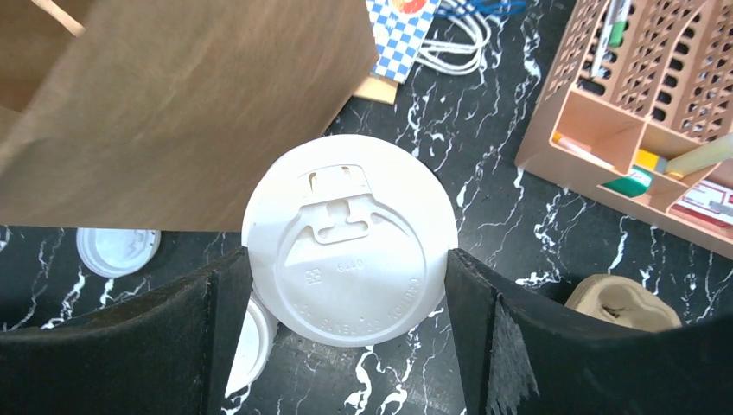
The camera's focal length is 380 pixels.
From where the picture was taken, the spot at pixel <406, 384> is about forty-two centimetres away.
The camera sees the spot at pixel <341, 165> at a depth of thirteen centimetres.
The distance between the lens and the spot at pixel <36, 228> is forty-three centimetres.
